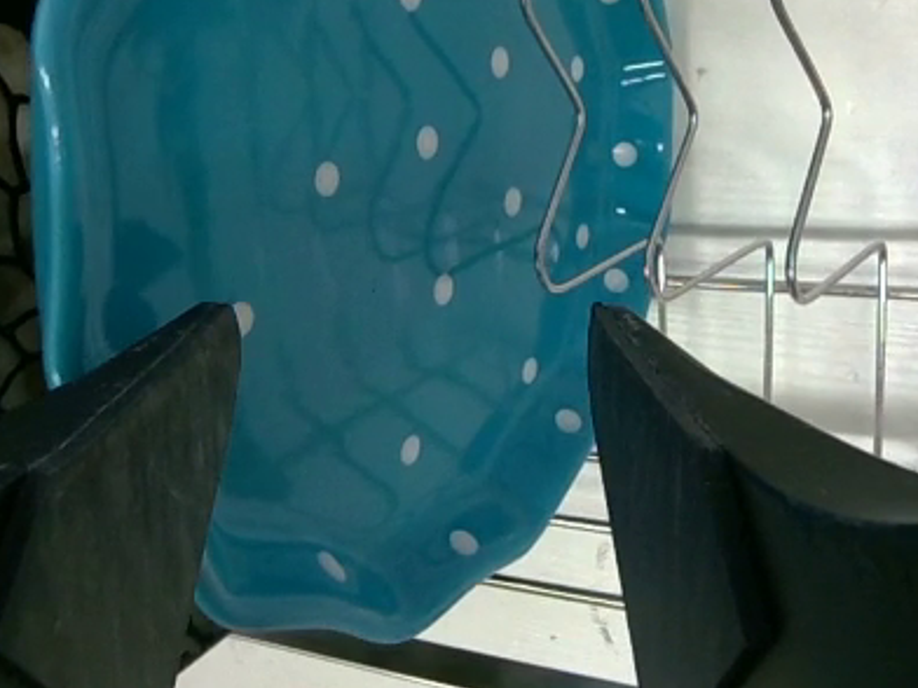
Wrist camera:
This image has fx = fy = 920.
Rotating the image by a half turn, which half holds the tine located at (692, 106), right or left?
Left.
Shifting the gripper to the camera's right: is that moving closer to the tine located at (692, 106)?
Yes.
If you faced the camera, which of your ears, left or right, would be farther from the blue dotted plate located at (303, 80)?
Left.
